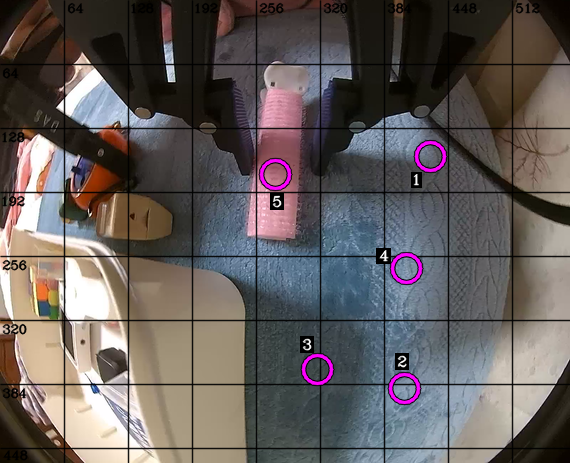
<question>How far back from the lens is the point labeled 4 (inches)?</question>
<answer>4.0 in</answer>
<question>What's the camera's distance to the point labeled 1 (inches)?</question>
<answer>4.3 in</answer>
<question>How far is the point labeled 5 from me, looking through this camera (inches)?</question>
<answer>4.2 in</answer>
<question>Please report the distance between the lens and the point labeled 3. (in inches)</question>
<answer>3.9 in</answer>
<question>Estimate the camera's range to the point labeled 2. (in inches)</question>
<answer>3.4 in</answer>
